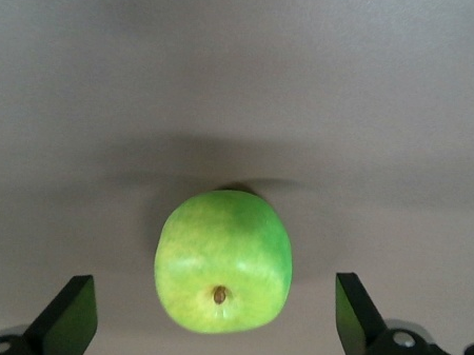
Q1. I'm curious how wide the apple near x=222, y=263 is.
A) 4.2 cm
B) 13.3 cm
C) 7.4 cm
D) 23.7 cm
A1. C

